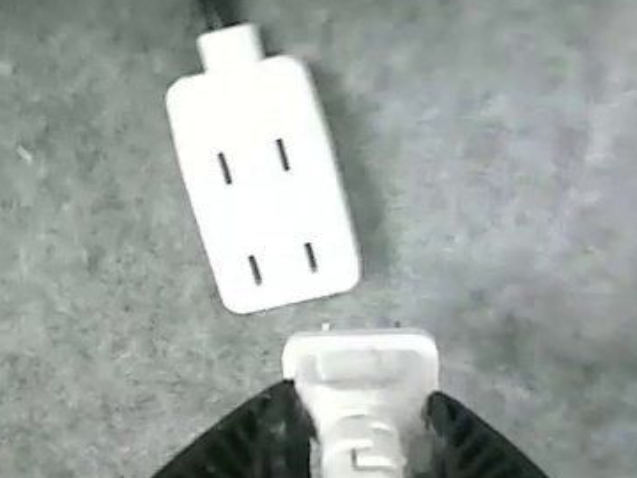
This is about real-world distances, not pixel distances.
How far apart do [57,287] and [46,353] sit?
1.8cm

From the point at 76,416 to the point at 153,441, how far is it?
0.77 inches

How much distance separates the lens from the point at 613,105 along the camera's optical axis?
0.587ft

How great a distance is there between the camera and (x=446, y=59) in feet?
0.582

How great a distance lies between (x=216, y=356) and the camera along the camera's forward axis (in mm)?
201

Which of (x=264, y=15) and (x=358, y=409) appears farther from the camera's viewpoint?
(x=264, y=15)

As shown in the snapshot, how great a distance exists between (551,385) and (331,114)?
0.089 meters

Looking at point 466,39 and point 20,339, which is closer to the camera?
point 466,39

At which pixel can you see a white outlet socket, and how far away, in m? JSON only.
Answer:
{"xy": [264, 185], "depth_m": 0.172}

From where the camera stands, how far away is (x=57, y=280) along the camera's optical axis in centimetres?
19.6

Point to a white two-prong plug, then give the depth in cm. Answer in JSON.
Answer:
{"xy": [363, 381], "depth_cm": 13.0}

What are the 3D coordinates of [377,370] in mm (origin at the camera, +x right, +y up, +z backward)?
(10, -22, -130)

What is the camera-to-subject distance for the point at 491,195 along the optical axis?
0.610ft

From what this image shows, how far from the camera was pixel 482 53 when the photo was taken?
0.177 metres

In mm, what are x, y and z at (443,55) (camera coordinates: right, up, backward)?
(28, 40, -177)

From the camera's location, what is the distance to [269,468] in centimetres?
11.4

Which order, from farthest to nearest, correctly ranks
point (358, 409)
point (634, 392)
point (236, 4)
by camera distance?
point (634, 392), point (236, 4), point (358, 409)

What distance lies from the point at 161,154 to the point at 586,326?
11.1 cm

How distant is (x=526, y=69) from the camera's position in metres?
0.177
